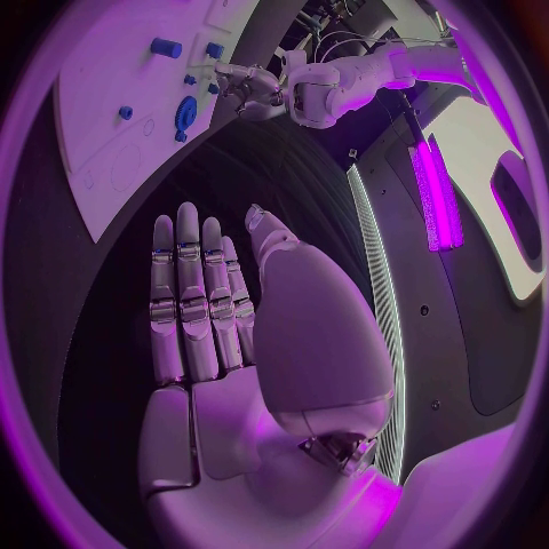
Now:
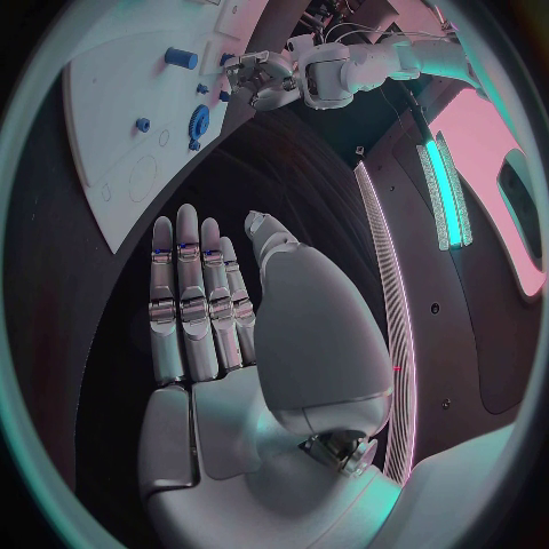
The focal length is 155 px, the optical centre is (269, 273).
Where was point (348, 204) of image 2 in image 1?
[339, 205]
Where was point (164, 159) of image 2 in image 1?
[148, 149]
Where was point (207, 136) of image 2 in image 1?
[195, 128]
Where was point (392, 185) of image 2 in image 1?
[384, 189]
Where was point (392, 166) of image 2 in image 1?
[385, 169]
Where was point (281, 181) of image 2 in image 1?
[272, 179]
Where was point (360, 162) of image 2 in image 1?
[353, 165]
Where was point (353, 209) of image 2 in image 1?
[345, 211]
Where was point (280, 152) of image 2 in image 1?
[272, 151]
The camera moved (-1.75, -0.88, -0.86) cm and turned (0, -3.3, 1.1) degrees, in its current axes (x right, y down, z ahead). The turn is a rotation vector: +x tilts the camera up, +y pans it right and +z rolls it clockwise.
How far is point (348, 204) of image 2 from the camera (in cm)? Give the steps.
In image 1: (339, 205)
Lens distortion: too large to triangulate
Depth by eye ≈ 144.5 cm
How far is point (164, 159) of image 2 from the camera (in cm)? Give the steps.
In image 1: (148, 149)
Lens distortion: too large to triangulate
Depth by eye ≈ 20.7 cm
